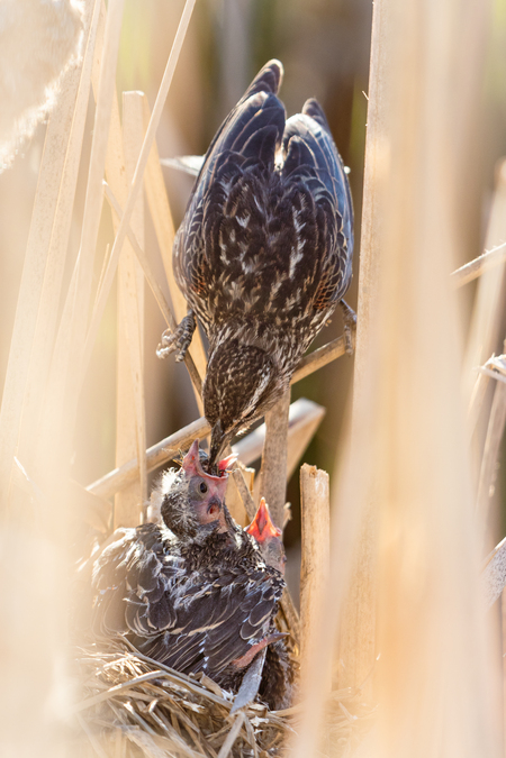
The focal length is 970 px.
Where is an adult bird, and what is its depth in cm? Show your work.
Location: (262, 253)
Opposite edges: (211, 465), (279, 64)
Size in the image = √((279 - 211)² + (465 - 64)²) = 407 px
Real size ≈ 16.9 cm
Depth = focal length × real size / size in the image = 970 × 16.9 / 407 = 40.3 cm
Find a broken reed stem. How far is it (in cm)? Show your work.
Location: (168, 241)
Opposite edges: (143, 96), (201, 410)
Size in the image = √((201 - 143)² + (410 - 96)²) = 319 px
Real size ≈ 13.1 cm
Depth = focal length × real size / size in the image = 970 × 13.1 / 319 = 39.8 cm
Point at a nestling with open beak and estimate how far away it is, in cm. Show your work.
Location: (191, 586)
Opposite edges: (162, 485), (232, 690)
Size in the image = √((232 - 162)² + (690 - 485)²) = 217 px
Real size ≈ 7.9 cm
Depth = focal length × real size / size in the image = 970 × 7.9 / 217 = 35.3 cm
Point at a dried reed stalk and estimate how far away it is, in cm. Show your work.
Location: (132, 335)
Opposite edges: (132, 92), (132, 523)
Size in the image = 523 - 92 = 431 px
Real size ≈ 16.8 cm
Depth = focal length × real size / size in the image = 970 × 16.8 / 431 = 37.8 cm
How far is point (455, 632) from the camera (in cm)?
22.2
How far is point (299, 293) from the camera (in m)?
0.40
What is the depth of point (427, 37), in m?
0.22
